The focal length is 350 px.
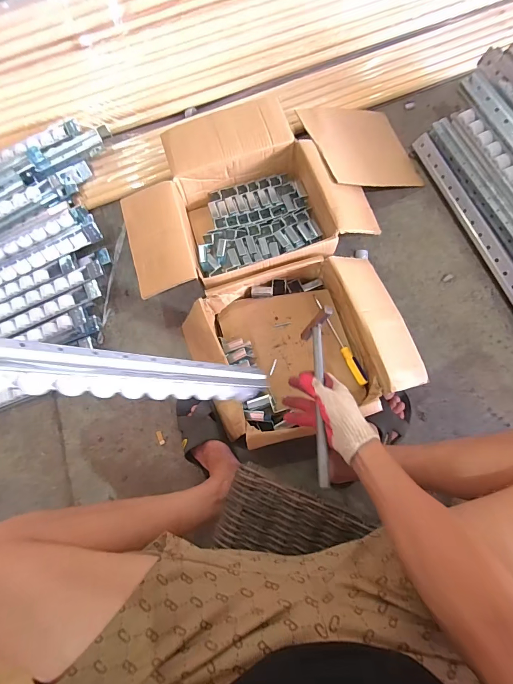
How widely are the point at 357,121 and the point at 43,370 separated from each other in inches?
39.26

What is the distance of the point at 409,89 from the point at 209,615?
1.347 m

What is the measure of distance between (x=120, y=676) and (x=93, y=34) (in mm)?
1470

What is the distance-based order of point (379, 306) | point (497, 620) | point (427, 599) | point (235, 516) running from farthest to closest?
point (379, 306), point (235, 516), point (427, 599), point (497, 620)

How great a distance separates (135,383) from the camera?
434 millimetres

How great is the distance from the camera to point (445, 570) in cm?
36.4

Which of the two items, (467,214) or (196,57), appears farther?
(196,57)

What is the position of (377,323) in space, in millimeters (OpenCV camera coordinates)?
(239, -36, 703)

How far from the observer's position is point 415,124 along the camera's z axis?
1012mm

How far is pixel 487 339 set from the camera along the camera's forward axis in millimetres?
800

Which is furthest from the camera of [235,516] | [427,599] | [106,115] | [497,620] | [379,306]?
[106,115]

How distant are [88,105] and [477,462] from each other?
4.257ft

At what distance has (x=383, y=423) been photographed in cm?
72.4

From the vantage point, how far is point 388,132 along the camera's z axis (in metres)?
0.980

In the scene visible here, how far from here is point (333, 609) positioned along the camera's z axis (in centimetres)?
40.3

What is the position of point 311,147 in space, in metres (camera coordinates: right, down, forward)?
(0.128, -0.460, 0.835)

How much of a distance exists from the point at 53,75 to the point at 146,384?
109.5 cm

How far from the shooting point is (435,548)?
0.381 metres

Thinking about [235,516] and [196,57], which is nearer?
[235,516]

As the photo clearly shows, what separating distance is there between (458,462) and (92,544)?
20.80 inches

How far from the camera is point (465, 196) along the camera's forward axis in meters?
0.869

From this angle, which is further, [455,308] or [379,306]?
[455,308]

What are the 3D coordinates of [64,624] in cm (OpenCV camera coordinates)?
(-22.1, 32.5, 39.4)
